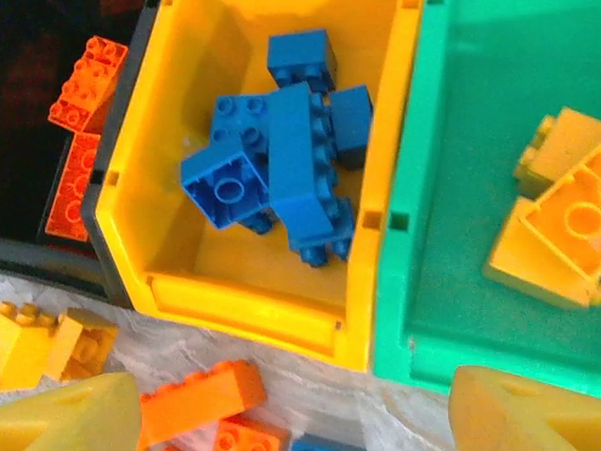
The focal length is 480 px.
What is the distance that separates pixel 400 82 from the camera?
0.178 meters

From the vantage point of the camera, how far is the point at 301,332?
207mm

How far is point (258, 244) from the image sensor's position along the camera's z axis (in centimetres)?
26.0

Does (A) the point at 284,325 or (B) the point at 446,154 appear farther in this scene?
(B) the point at 446,154

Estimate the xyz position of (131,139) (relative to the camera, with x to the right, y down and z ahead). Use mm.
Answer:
(-74, -38, 204)

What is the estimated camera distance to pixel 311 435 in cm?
23.2

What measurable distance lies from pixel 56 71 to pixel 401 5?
0.754 ft

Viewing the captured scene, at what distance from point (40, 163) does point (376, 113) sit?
0.232 meters

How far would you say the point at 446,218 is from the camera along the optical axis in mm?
235

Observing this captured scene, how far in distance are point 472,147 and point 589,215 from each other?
0.078m

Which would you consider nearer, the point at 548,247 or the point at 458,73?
the point at 548,247

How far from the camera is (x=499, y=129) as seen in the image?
0.237 meters

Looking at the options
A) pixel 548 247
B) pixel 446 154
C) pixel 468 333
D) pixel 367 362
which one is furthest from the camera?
pixel 446 154

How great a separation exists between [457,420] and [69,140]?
0.304 meters

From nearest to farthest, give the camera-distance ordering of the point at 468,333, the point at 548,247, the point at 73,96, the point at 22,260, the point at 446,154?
the point at 548,247, the point at 468,333, the point at 446,154, the point at 22,260, the point at 73,96

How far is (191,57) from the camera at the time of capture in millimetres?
231

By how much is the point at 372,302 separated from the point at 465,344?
0.041 metres

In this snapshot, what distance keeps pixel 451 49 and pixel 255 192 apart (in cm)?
10.7

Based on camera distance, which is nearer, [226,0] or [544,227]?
[544,227]

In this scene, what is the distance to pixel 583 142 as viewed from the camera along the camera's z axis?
0.196 metres

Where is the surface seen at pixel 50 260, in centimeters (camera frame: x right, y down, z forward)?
(-13.6, 1.9, 25.3)

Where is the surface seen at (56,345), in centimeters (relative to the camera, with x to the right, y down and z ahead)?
(-13.0, 6.4, 24.9)

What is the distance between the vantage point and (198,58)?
237mm
